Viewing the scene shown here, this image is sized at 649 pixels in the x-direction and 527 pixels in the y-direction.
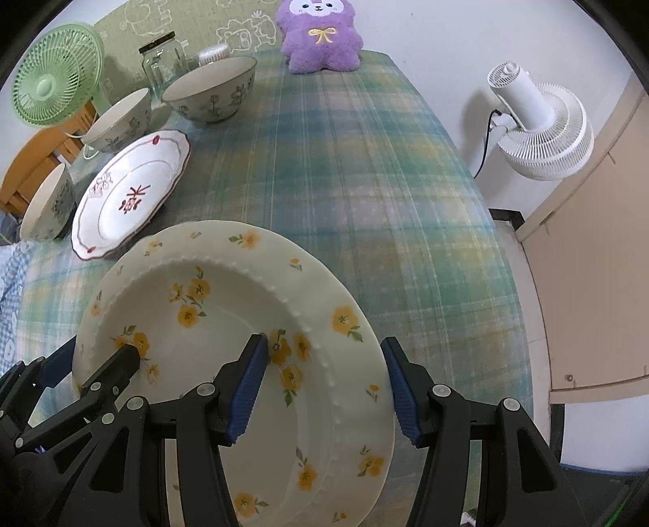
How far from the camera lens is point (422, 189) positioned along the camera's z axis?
20.7 centimetres

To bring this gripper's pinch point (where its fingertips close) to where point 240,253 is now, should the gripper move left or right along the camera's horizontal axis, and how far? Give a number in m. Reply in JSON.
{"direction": "left", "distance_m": 0.042}

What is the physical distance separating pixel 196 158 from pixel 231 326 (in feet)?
0.71

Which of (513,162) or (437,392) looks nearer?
(437,392)

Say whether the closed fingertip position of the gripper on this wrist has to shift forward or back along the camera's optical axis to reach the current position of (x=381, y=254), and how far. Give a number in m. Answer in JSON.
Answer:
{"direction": "forward", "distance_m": 0.054}

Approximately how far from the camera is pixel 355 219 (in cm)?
19.5

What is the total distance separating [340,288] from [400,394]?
0.168 ft

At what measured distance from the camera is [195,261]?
123 millimetres

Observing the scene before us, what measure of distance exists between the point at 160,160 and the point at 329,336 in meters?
0.28

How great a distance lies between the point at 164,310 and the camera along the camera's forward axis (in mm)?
130

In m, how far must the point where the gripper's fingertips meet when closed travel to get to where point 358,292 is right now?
0.06

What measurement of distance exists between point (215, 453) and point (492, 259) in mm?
226

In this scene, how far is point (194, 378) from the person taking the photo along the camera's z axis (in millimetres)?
122

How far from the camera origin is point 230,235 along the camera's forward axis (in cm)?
12.4

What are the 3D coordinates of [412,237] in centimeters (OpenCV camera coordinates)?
(7.1, -3.2, 18.8)

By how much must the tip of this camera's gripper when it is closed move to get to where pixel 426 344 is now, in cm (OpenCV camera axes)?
(7.0, 0.9, 2.8)

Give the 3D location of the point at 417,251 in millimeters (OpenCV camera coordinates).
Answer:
(73, -20, 183)

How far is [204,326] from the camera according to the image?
0.427 feet

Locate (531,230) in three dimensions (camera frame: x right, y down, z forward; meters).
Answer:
(1.008, -0.231, 0.876)

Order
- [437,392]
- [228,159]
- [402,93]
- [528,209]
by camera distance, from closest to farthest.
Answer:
[437,392] → [228,159] → [402,93] → [528,209]

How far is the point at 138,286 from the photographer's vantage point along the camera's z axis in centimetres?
12.2

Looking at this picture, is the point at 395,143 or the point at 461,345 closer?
the point at 461,345

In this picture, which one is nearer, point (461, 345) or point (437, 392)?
point (437, 392)

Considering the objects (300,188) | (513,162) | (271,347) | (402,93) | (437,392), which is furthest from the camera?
(513,162)

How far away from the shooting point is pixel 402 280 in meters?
0.17

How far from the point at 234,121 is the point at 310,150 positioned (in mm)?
127

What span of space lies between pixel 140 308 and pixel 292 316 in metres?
0.10
